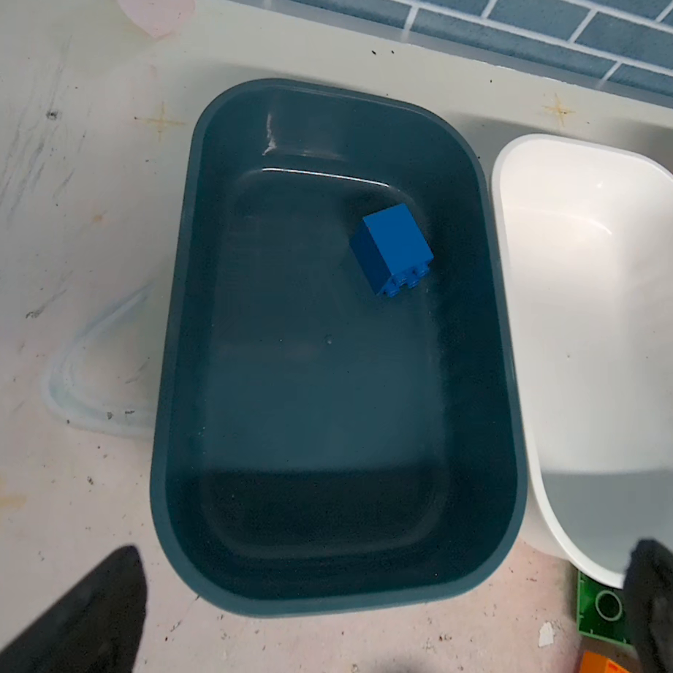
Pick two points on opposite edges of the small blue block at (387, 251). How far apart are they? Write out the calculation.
Actual span ≈ 4.2 cm
Edge pixels: (361, 265), (422, 235)
Span in pixels = √((422 − 361)² + (265 − 235)²) = 68 px
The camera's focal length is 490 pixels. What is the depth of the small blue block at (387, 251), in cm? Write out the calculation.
Depth = focal length × actual span / span in pixels = 490 × 4.2 / 68 = 30.3 cm
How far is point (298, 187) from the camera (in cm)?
32.4
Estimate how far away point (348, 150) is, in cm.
32.2
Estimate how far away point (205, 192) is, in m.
0.27
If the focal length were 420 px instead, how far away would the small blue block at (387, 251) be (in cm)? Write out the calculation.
Depth = focal length × actual span / span in pixels = 420 × 4.2 / 68 = 25.9 cm
